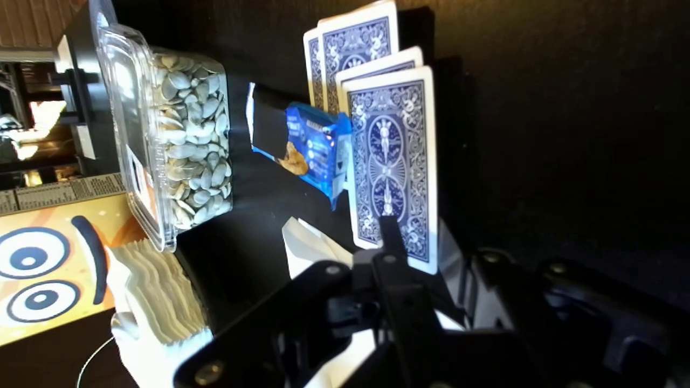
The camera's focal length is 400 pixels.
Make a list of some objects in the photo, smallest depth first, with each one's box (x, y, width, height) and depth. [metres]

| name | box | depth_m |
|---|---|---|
| blue playing card | [335, 46, 88, 56] | 0.171 |
| blue playing card | [342, 67, 96, 207] | 0.193 |
| blue playing card | [318, 1, 80, 113] | 0.196 |
| blue snack wrapper | [277, 102, 74, 109] | 0.226 |
| blue playing card | [303, 28, 21, 82] | 0.236 |
| white paper napkin | [282, 218, 180, 170] | 0.265 |
| clear plastic seed container | [92, 9, 140, 242] | 0.322 |
| napkin stack | [107, 240, 105, 148] | 0.405 |
| yellow cartoon box | [0, 176, 145, 169] | 0.481 |

